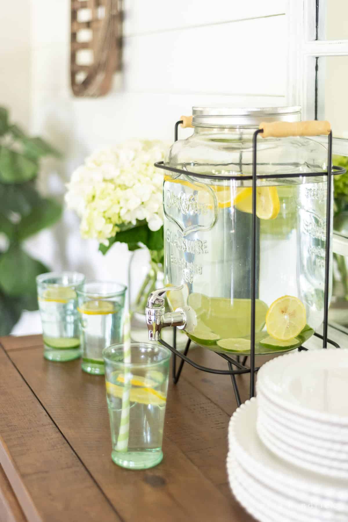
the mason jar beverage dispenser near (229, 234) width across (inches): 7.1
spatial distance the white hydrangea bouquet near (121, 198) to the mason jar beverage dispenser near (229, 234) (inches): 10.1
Distance (the tall drinking glass near (137, 402), the silver metal lid near (243, 115)) (inches): 13.0
length estimate for the tall drinking glass near (137, 402) (inches): 5.2
